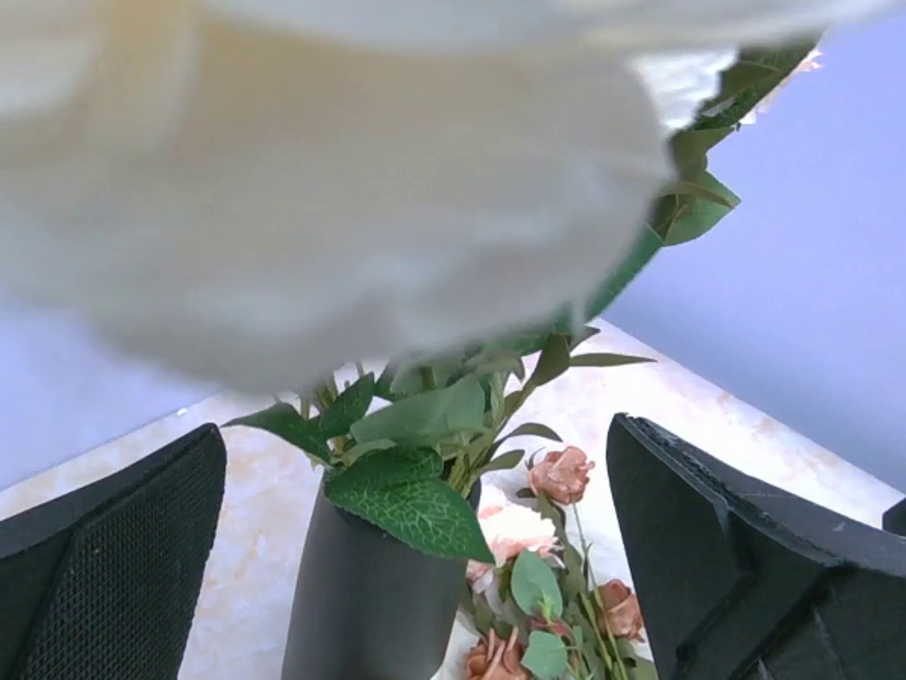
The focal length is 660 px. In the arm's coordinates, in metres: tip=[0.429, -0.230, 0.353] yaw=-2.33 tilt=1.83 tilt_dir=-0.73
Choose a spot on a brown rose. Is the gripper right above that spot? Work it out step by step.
Brown rose: at (496, 674)
Going straight down, the gripper lands at: (412, 505)
Gap right in the picture ≈ 0.083 m
Gap up in the picture ≈ 0.110 m, after correcting for the viewing angle (in raw pixels, the point is below the landing spot)
Picture right, in the arm's axes = (cos(yaw), sin(yaw)) = (cos(-2.33), sin(-2.33)) = (-0.688, -0.725)
Picture up, in the arm's axes = (-sin(yaw), cos(yaw)) = (0.725, -0.688)
Move = gap right × picture right + gap up × picture up = 0.083 × (-0.688, -0.725) + 0.110 × (0.725, -0.688) = (0.023, -0.136) m
New position = tip + move = (0.429, -0.230) + (0.023, -0.136) = (0.452, -0.366) m
Length of the move = √(0.023² + (-0.136)²) = 0.138 m
Lined up (within 0.02 m)? 0.138 ≥ 0.02, so no
